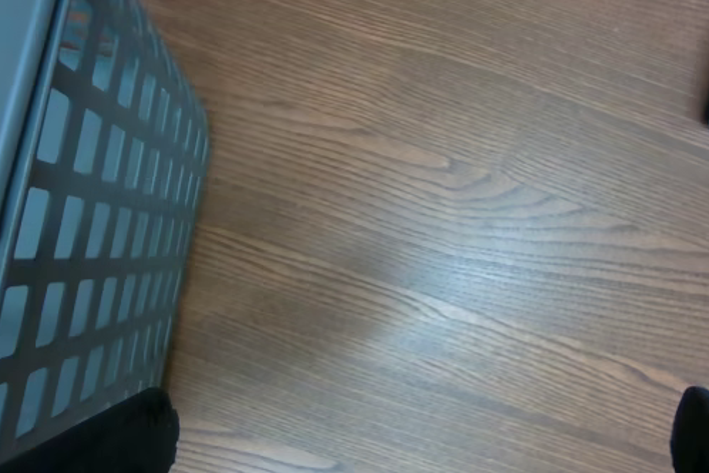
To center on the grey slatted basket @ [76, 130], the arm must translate left.
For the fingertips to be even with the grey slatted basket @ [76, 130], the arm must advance 10.4 cm.
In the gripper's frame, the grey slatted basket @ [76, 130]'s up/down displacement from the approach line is 3.7 cm up.
